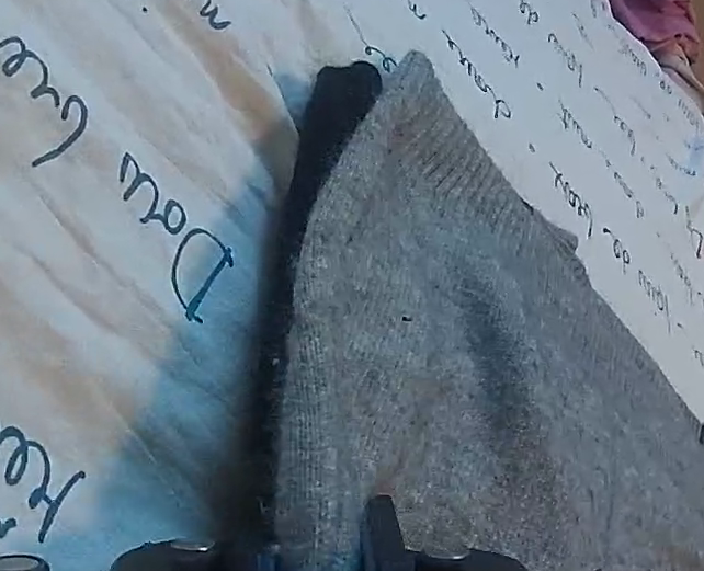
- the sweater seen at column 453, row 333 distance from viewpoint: 21.8 cm
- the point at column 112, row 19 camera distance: 17.9 cm
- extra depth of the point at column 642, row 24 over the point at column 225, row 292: 74.0 cm
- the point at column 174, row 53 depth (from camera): 19.2 cm
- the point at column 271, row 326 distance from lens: 17.9 cm
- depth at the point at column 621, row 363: 30.6 cm
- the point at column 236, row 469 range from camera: 15.6 cm
